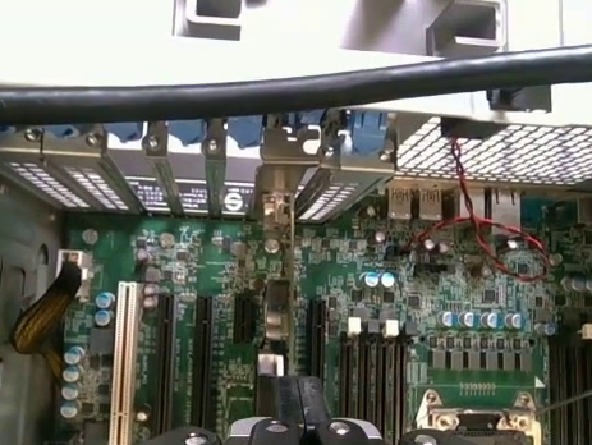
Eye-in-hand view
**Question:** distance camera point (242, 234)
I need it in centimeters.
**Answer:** ~28.3cm

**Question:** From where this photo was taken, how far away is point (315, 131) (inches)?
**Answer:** ~7.0in

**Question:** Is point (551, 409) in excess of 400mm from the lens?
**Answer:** no

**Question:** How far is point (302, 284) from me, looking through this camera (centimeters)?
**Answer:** ~28.3cm

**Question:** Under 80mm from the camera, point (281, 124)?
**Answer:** no

